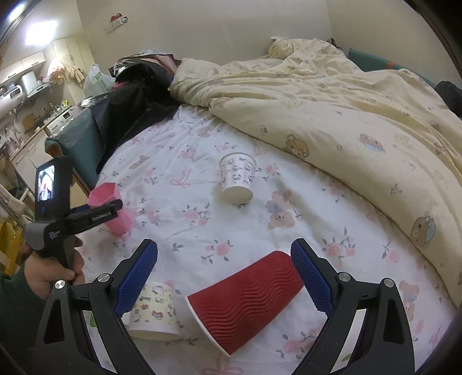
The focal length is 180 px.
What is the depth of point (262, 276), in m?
0.17
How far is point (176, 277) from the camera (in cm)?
23.9
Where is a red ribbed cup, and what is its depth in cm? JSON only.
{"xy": [245, 297], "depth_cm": 14.7}
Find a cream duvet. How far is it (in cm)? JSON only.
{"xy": [346, 115], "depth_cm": 30.0}
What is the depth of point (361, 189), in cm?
22.9
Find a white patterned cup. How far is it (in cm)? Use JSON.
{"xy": [237, 176], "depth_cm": 28.6}
